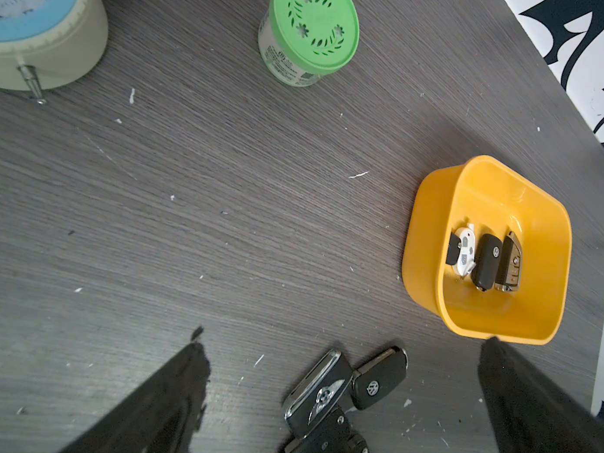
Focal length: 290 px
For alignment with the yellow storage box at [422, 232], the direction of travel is right.
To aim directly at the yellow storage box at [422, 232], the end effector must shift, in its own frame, down.
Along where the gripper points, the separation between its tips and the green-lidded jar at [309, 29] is 6.7 in.
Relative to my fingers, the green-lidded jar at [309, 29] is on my left.
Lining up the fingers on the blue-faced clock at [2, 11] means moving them 5.7 in left and 3.8 in up.
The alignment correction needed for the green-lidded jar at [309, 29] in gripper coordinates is 0.9 in left and 3.7 in up.
